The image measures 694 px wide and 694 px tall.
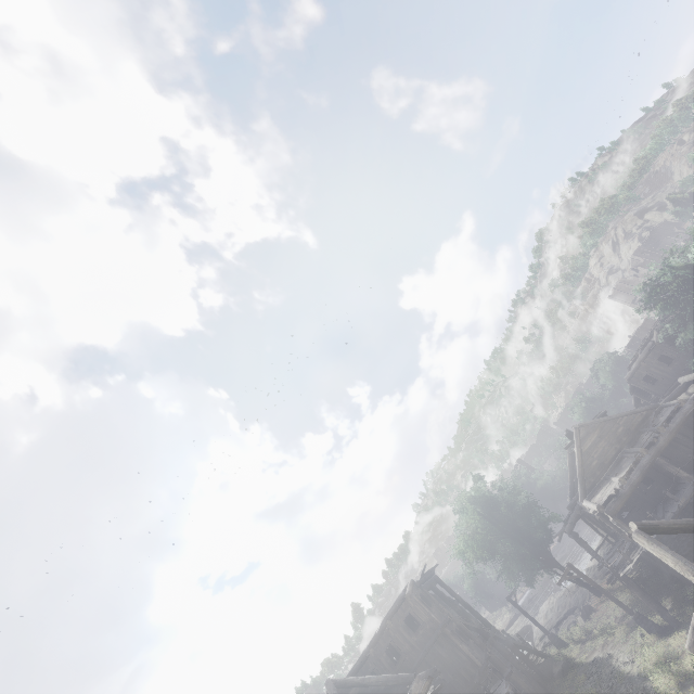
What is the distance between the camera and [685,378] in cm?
2353

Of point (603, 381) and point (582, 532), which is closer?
point (582, 532)

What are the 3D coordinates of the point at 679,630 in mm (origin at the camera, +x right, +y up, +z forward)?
(16956, -14467, 17703)

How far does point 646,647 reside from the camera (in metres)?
17.5

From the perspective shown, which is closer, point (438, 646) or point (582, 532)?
point (438, 646)

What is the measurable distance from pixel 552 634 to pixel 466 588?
43.4m

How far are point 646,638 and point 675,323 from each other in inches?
858

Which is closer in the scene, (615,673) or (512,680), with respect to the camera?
(615,673)

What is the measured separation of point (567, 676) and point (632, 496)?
1233cm

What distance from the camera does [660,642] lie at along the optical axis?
18.0 metres

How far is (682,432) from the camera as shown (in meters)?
26.2

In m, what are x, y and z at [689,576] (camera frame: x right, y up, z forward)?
(9.82, -6.58, 9.96)

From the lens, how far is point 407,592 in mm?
23859

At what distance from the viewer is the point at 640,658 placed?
17328 mm

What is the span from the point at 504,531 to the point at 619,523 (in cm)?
1442

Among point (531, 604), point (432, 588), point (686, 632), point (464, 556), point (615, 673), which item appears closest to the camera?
point (686, 632)

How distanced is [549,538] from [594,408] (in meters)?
47.5

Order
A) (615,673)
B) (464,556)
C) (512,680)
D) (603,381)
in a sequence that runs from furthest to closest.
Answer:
(603,381) → (464,556) → (512,680) → (615,673)

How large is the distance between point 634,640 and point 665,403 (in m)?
14.5

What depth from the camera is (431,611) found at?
23.4 meters

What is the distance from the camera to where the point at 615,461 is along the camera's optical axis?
23.8 meters

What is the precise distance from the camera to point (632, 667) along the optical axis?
1847cm

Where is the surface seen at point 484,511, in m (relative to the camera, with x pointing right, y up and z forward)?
(13.54, -16.22, 34.25)
